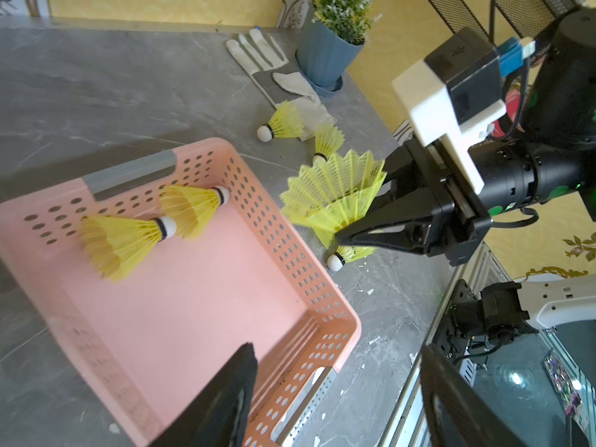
Lateral shift needed to align the end effector with the neon yellow-green plastic shuttlecock at (119, 239)? Round it. Use a full sentence.

Measured sideways from the fingers, the position of the neon yellow-green plastic shuttlecock at (119, 239) is 8 inches to the left.

How far past the fingertips, in the pointing direction, is the pink perforated storage box at (149, 332)? Round it. Use a full sentence.

The forward offset of the pink perforated storage box at (149, 332) from the gripper's fingertips along the gripper's axis is 5 inches.

Determine if the end effector, advanced 2.4 inches along its pointing direction, would still be short of the neon yellow-green plastic shuttlecock at (119, 239).

Yes.

